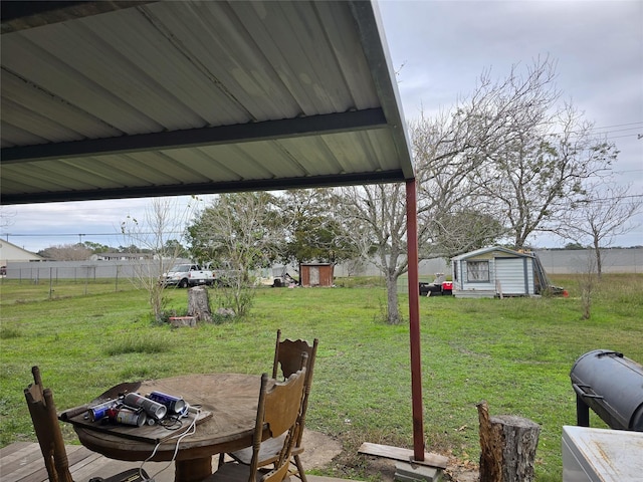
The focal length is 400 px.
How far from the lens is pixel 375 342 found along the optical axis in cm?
623

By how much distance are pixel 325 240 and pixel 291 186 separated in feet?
42.0

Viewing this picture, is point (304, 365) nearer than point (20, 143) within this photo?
Yes

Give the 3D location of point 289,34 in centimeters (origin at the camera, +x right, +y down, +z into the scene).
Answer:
(-10, -62, 120)

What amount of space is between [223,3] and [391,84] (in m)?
0.59

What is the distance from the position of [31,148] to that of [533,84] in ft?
22.3

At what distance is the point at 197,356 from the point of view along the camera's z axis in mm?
5602

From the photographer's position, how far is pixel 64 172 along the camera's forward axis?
2.71m

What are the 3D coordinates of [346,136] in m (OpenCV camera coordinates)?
(0.13, -0.54, 2.04)

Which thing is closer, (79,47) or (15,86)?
(79,47)

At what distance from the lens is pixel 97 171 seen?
8.80 ft

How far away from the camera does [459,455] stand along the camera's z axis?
112 inches

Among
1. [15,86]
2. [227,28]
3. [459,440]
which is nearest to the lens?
[227,28]

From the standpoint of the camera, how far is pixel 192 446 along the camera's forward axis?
1436 millimetres

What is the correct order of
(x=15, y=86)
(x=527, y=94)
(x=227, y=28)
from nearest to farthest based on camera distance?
(x=227, y=28), (x=15, y=86), (x=527, y=94)

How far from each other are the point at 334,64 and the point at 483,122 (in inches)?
229

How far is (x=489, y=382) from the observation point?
4426 mm

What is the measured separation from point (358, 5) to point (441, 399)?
12.8ft

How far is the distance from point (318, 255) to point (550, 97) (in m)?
11.3

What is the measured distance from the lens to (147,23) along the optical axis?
1.18 meters

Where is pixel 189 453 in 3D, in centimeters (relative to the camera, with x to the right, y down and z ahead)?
(-48, 77, 144)

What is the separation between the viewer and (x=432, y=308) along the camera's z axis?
9.19m

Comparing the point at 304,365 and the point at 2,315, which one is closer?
the point at 304,365
